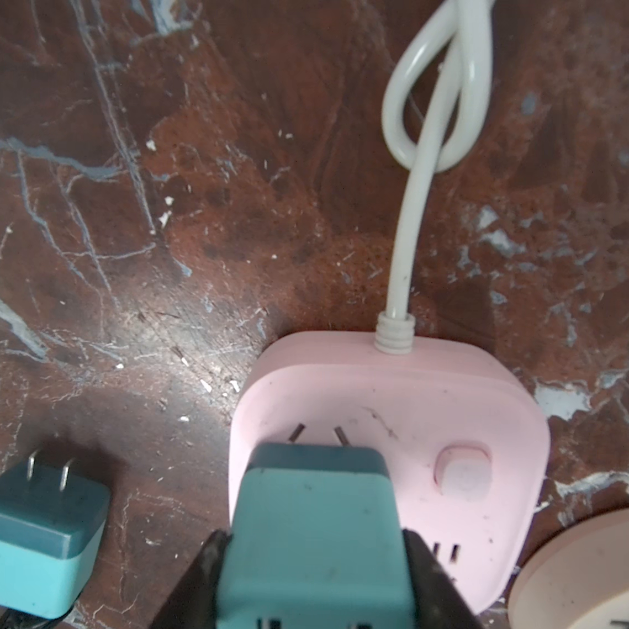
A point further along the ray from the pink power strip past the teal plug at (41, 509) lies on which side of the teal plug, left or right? left
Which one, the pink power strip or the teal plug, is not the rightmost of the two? the teal plug
